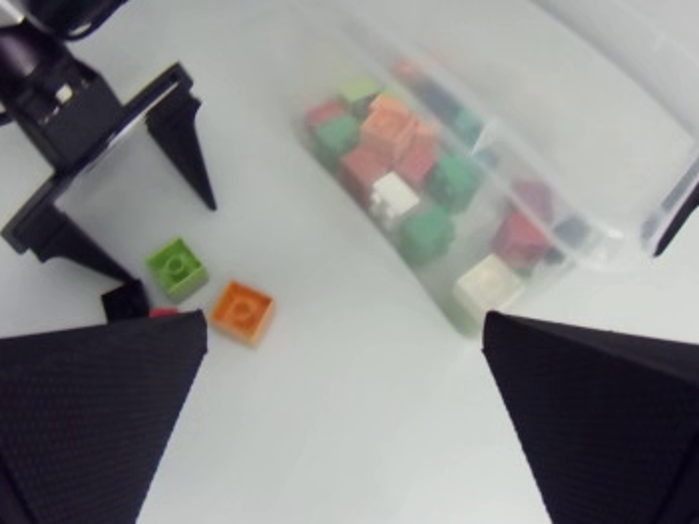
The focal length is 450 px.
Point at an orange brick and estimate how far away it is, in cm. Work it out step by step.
Pixel: (243, 307)
Edges: (216, 299), (266, 324)
Apparent size = sqrt((266 - 216)^2 + (324 - 299)^2) = 56 px
Actual size ≈ 3.6 cm
Depth = focal length * actual size / apparent size = 450 * 3.6 / 56 = 28.9 cm
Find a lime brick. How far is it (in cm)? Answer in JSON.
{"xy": [178, 265], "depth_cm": 29.3}
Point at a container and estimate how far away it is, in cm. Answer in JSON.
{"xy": [528, 80], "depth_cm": 32.3}
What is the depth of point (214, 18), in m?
0.506
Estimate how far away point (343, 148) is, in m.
0.317
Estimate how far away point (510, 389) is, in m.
0.090
